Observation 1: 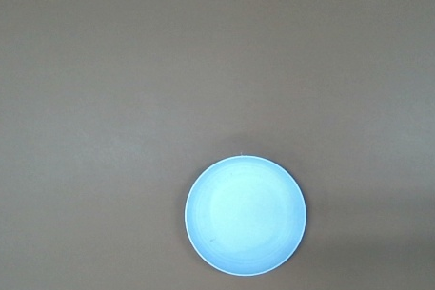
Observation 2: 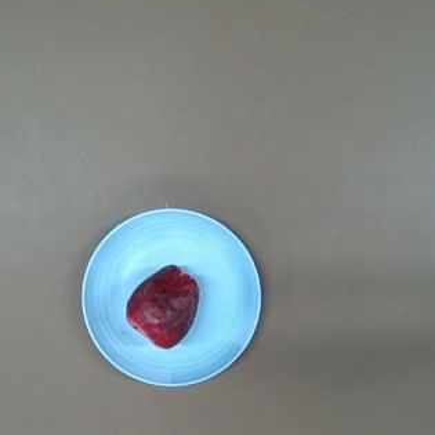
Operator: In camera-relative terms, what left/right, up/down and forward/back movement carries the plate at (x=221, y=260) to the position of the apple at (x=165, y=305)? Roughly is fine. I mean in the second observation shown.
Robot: left 0.06 m / down 0.05 m / back 0.07 m
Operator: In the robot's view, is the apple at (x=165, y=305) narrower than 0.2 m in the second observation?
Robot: yep
